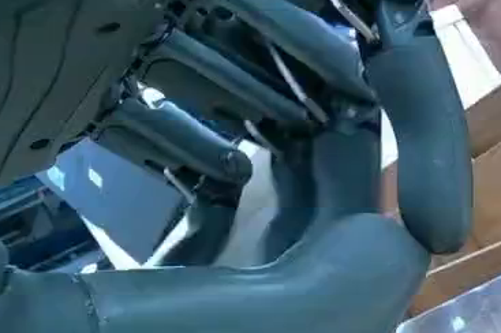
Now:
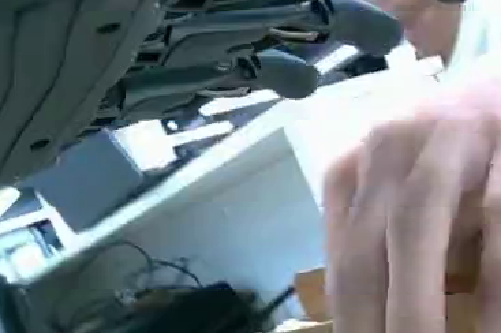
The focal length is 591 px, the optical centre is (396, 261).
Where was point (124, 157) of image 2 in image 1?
hidden
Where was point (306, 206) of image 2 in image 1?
hidden
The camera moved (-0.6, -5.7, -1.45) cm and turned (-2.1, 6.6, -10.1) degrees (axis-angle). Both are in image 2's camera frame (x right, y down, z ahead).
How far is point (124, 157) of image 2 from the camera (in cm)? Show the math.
Same point in image 1: hidden, so can't triangulate
Depth by eye ≈ 55.8 cm
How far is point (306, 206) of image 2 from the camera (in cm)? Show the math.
Same point in image 1: hidden, so can't triangulate
Depth by eye ≈ 70.0 cm
